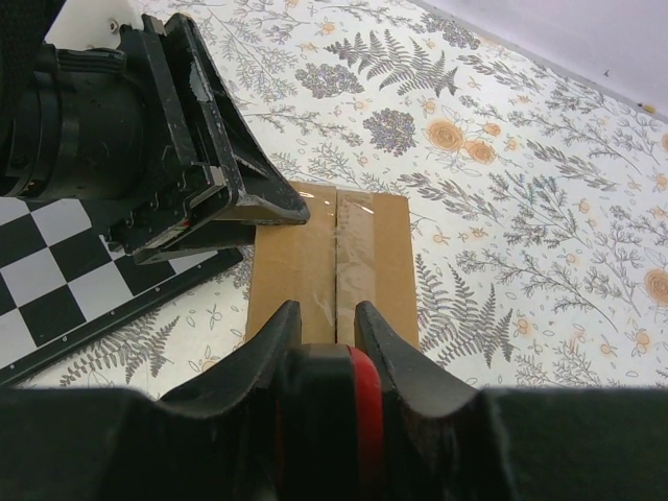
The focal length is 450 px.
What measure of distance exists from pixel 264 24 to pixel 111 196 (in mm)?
397

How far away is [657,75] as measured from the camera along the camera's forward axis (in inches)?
21.35

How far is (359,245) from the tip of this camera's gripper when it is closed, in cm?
12.2

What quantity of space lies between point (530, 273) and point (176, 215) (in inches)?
13.53

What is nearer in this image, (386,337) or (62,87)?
(386,337)

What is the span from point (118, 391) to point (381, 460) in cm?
5.8

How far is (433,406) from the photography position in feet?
0.216

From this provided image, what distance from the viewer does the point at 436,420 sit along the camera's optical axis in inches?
1.63

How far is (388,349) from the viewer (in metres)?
0.099

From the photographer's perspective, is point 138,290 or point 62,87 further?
point 138,290

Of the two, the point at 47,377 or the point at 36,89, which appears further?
the point at 47,377

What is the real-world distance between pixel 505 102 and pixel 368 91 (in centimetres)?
16.2

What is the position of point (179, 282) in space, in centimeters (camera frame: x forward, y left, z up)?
(34.8, 12.0, -2.5)

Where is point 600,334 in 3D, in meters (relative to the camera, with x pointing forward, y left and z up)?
(0.408, -0.242, -0.076)

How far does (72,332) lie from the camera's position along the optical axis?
0.320m

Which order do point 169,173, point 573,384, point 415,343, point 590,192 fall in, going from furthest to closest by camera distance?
point 590,192 > point 573,384 > point 415,343 > point 169,173

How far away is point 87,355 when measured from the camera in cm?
33.3

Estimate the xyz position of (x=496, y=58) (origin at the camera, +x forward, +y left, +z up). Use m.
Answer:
(0.553, -0.198, 0.234)

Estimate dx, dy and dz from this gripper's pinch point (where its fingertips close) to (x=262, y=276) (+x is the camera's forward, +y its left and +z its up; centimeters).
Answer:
(10.7, 3.8, 0.5)

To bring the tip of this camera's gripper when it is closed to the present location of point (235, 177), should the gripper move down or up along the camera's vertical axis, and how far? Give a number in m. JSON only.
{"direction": "up", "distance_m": 0.052}

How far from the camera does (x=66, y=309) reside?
326mm

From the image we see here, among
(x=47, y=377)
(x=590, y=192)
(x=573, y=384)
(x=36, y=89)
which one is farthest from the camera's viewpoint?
(x=590, y=192)

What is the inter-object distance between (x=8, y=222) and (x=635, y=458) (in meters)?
0.420

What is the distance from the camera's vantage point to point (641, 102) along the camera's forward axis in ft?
1.853

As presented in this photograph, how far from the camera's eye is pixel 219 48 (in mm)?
491

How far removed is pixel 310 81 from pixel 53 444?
499 millimetres

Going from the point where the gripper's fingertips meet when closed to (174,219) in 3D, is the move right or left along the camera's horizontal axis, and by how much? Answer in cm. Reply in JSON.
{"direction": "left", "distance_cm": 6.8}
